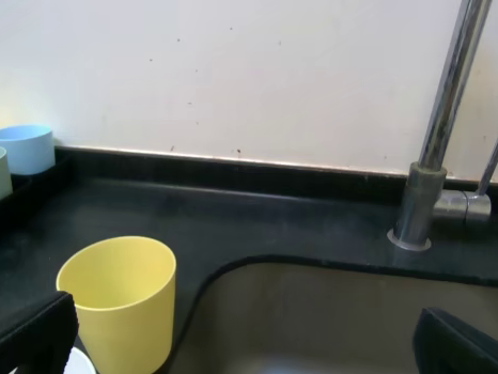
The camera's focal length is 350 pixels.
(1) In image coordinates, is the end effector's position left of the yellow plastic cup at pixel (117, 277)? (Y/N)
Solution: N
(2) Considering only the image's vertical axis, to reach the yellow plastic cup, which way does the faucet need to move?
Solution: down
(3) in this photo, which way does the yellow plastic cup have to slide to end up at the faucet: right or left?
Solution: right
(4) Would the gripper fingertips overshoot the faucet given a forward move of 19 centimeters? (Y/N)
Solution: N
